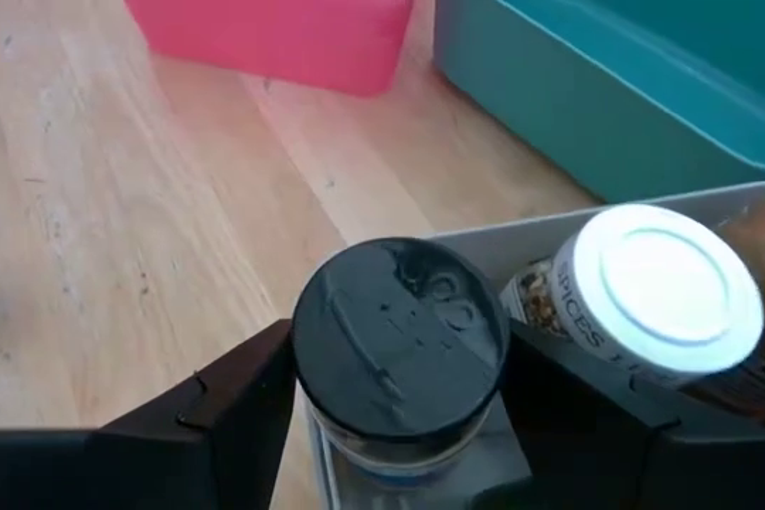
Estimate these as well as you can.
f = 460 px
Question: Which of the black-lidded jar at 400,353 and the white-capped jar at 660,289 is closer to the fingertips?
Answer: Among the white-capped jar at 660,289 and the black-lidded jar at 400,353, the end effector's fingertips are closer to the black-lidded jar.

